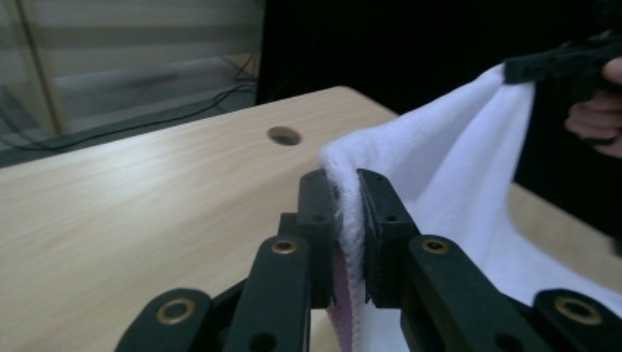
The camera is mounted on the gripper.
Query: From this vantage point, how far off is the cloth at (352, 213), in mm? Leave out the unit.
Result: 93
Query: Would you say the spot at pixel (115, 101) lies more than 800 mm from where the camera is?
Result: yes
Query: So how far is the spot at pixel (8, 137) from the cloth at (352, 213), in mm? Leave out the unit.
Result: 1565
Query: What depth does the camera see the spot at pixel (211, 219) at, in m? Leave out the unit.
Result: 0.313
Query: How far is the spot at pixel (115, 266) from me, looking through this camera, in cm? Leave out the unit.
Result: 25.3
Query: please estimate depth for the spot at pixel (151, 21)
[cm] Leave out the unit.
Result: 131.5
